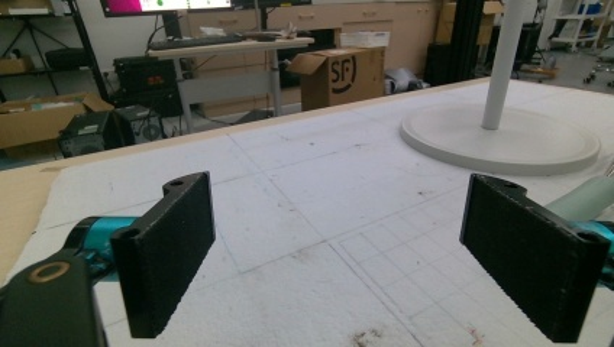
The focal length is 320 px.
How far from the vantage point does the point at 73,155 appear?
1326mm

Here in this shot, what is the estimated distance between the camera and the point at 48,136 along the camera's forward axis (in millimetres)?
2031

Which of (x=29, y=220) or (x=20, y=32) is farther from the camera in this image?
(x=20, y=32)

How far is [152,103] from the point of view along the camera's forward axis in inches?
102.40

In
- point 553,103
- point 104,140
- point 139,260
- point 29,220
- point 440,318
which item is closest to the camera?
point 139,260

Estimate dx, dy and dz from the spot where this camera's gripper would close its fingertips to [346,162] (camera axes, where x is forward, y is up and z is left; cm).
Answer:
(22.9, 1.9, -3.4)

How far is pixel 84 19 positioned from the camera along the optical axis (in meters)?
2.469

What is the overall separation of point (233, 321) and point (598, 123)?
514mm

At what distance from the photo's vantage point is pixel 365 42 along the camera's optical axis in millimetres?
2077

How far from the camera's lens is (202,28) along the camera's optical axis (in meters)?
1.799

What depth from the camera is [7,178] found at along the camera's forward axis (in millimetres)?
368

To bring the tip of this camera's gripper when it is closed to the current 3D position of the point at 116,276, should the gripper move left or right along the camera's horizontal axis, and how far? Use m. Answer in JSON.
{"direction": "left", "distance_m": 0.053}

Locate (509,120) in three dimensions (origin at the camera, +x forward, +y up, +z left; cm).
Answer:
(40.4, 6.9, -26.1)

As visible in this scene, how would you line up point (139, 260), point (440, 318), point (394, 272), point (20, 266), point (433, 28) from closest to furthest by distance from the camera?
point (139, 260) < point (440, 318) < point (394, 272) < point (20, 266) < point (433, 28)

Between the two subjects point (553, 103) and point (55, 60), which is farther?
point (55, 60)

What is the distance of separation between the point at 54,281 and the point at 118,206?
0.861 ft

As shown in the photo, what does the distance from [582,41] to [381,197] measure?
590.4 centimetres

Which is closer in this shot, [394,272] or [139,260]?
[139,260]

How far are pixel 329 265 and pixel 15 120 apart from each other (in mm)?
2542

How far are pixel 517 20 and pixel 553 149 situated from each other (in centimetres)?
14.0

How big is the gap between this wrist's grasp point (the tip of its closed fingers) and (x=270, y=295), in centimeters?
10.6

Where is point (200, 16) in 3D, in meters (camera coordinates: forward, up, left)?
(2.250, 1.132, 0.767)

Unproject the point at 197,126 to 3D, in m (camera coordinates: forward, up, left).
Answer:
(2.419, 0.364, 0.843)

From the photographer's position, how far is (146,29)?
8.798ft

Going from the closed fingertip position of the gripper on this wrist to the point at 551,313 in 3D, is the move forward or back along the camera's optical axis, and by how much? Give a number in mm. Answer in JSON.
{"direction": "back", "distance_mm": 54}

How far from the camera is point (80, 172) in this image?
1.149ft

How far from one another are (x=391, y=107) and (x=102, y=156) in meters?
0.429
